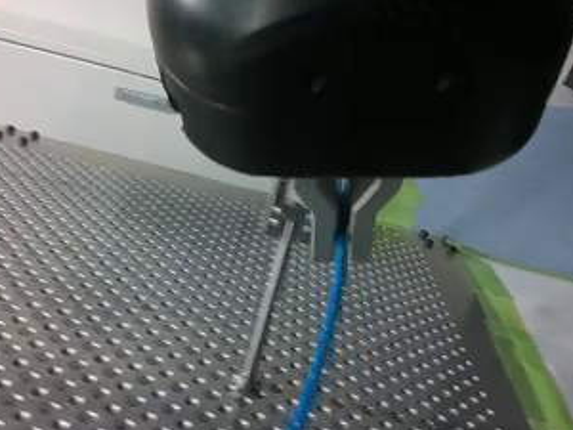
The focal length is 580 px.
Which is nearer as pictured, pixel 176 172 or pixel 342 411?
pixel 342 411

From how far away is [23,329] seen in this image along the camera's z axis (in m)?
0.363

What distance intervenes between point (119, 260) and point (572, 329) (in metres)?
0.450

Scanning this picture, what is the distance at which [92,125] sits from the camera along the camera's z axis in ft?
3.859

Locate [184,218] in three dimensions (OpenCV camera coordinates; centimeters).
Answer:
(-10.4, 0.4, 59.2)

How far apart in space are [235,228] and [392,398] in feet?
0.876

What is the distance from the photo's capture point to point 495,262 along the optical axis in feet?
2.392

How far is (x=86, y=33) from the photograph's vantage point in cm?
132.2

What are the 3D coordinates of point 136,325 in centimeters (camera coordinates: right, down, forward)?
(-10.2, 7.5, 39.5)

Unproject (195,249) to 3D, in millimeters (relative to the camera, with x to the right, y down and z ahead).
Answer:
(-83, 31, 531)

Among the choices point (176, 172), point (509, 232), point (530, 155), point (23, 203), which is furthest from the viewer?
point (530, 155)

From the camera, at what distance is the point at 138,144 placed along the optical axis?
3.875ft

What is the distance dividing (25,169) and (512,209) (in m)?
0.730

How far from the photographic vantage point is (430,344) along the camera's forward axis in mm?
472

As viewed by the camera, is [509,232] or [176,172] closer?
[176,172]

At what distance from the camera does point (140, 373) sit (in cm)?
34.9

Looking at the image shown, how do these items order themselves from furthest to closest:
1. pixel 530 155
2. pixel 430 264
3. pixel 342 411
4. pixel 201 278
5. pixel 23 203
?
1. pixel 530 155
2. pixel 430 264
3. pixel 23 203
4. pixel 201 278
5. pixel 342 411

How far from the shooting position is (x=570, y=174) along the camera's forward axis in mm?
1008

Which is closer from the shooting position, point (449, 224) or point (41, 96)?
point (449, 224)

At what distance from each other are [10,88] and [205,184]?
0.666 metres

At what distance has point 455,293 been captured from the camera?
1.924ft

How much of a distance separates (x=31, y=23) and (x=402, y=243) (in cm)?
99.1

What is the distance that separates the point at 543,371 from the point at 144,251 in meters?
0.352
